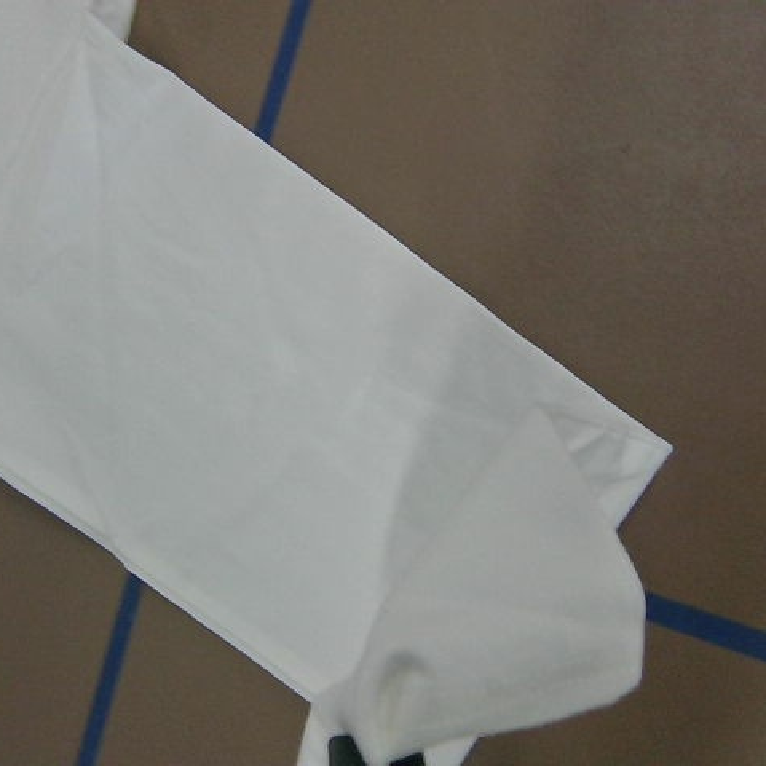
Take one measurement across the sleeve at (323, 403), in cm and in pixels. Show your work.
Real span ≈ 18.4 cm
Endpoints: (175, 601), (427, 265)
Span in the image = √((427 - 175)² + (601 - 265)²) = 420 px
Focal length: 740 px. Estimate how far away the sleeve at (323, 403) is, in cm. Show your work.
Depth = focal length · real span / span in the image = 740 · 18.4 / 420 = 32.4 cm
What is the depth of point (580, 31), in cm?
29.8
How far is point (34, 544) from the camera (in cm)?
35.8
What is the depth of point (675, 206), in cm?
28.0
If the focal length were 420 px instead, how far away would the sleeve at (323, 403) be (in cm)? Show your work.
Depth = focal length · real span / span in the image = 420 · 18.4 / 420 = 18.4 cm
